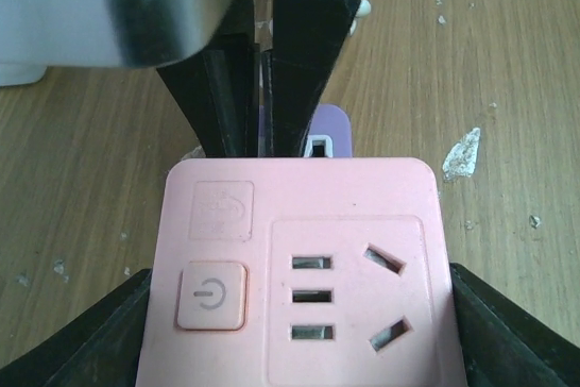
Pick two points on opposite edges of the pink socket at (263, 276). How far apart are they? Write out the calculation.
Physical size ≈ 5.8 cm
Opposite edges: (151, 276), (449, 276)
Apparent size = 449 − 151 = 298 px
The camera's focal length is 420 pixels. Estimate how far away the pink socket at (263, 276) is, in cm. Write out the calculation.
Depth = focal length × physical size ÷ apparent size = 420 × 5.8 ÷ 298 = 8.2 cm
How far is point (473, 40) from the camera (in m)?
0.214
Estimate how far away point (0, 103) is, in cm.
20.9
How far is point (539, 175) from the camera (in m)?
0.183
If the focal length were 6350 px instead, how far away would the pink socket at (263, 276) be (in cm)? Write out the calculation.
Depth = focal length × physical size ÷ apparent size = 6350 × 5.8 ÷ 298 = 123.6 cm
